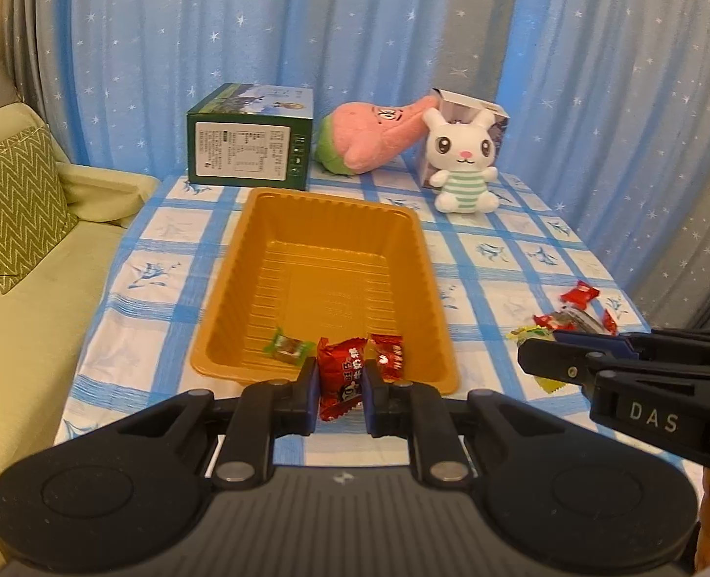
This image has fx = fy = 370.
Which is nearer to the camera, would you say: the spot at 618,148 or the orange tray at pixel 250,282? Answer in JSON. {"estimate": "orange tray at pixel 250,282"}
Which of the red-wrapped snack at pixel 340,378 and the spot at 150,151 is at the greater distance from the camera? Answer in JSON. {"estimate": "spot at 150,151"}
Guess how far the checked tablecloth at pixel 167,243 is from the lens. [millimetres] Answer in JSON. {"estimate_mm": 434}
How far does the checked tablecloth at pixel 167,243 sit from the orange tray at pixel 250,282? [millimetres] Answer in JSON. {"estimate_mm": 151}
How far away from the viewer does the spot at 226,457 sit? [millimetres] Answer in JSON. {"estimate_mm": 64}
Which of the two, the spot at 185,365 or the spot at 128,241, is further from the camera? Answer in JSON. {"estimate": "spot at 128,241"}
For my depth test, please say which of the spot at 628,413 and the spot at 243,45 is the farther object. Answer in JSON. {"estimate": "spot at 243,45"}
